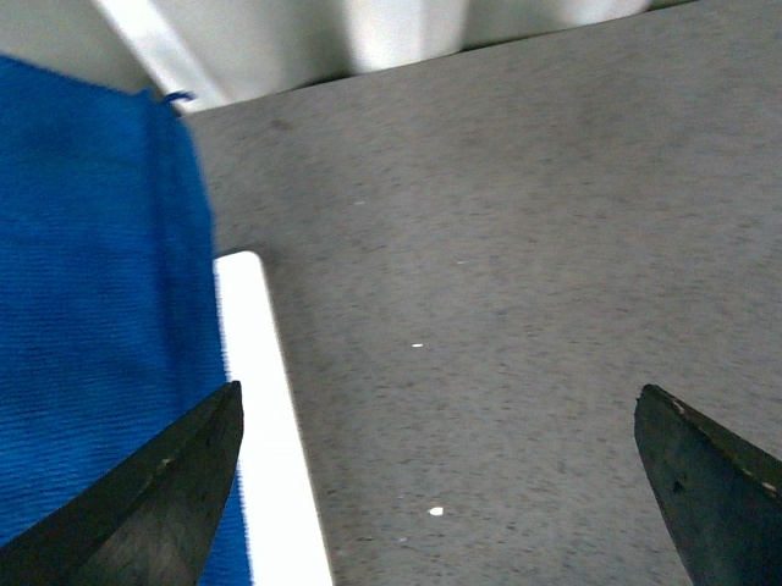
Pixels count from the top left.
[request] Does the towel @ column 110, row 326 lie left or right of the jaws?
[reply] For the towel @ column 110, row 326, it's left.
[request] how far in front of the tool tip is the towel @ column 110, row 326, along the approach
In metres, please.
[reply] The towel @ column 110, row 326: 0.075 m.
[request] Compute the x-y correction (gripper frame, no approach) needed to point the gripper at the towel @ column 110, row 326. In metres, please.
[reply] Shift 0.113 m left and 0.030 m down.
